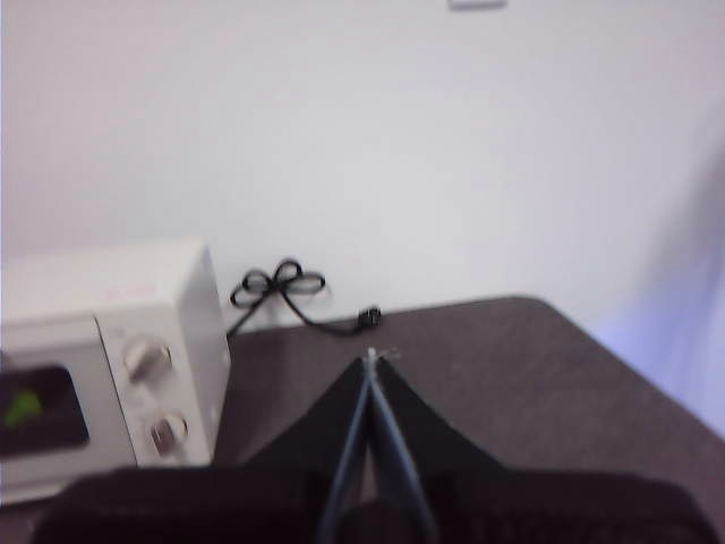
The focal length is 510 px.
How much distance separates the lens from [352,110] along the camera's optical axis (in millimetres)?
781

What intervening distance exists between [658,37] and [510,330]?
54.1cm

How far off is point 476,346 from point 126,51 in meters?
0.642

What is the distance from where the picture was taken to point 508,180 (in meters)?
0.864

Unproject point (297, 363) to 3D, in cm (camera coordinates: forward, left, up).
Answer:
(73.5, 10.7, -13.5)

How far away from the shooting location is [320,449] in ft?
0.275

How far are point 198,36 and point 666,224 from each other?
2.803 ft

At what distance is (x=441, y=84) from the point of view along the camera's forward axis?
2.605 ft

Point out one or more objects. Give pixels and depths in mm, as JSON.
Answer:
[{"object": "eggplant", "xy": [24, 405], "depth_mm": 435}, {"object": "oven", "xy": [108, 362], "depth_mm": 436}]

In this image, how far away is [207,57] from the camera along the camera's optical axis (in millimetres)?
722

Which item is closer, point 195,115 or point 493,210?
point 195,115

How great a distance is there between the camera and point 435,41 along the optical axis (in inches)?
30.45

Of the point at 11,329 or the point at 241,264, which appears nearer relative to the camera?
the point at 11,329

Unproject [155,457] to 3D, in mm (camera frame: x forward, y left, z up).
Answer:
(470, 198, -172)

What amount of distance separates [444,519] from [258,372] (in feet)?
2.242

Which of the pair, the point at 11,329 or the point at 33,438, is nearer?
the point at 11,329

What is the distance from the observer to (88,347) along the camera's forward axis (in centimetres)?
42.8

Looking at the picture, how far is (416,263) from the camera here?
878 mm
